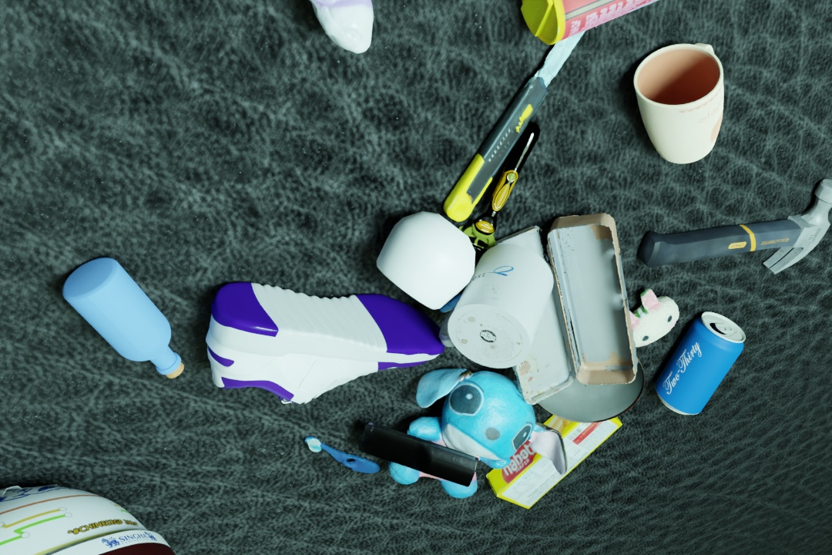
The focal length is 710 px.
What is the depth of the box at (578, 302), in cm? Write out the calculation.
Edge pixels: (564, 216), (562, 390)
Real span: about 20.1 cm
Span in the image = sqrt((564 - 562)^2 + (390 - 216)^2) = 174 px
Depth = focal length * real span / span in the image = 710 * 20.1 / 174 = 82.0 cm
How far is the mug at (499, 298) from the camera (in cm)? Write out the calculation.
Edge pixels: (534, 252), (474, 362)
Real span: about 12.9 cm
Span in the image = sqrt((534 - 474)^2 + (362 - 252)^2) = 125 px
Depth = focal length * real span / span in the image = 710 * 12.9 / 125 = 73.3 cm
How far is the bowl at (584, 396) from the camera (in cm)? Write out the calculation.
Edge pixels: (538, 404), (643, 379)
Real span: about 14.1 cm
Span in the image = sqrt((643 - 538)^2 + (404 - 379)^2) = 108 px
Depth = focal length * real span / span in the image = 710 * 14.1 / 108 = 92.7 cm
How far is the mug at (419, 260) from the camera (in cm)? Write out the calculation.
Edge pixels: (392, 228), (465, 286)
Real span: about 9.3 cm
Span in the image = sqrt((465 - 392)^2 + (286 - 228)^2) = 93 px
Depth = focal length * real span / span in the image = 710 * 9.3 / 93 = 71.0 cm
